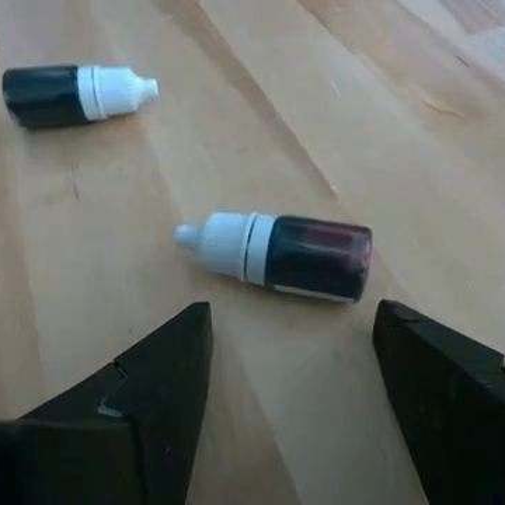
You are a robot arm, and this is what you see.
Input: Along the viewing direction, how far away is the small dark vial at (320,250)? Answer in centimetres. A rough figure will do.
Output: 10 centimetres.
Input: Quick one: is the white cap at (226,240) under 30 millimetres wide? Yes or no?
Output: Yes.
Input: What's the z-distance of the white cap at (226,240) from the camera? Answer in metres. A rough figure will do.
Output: 0.11 metres.
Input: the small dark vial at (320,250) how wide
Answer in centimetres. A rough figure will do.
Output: 2 centimetres.
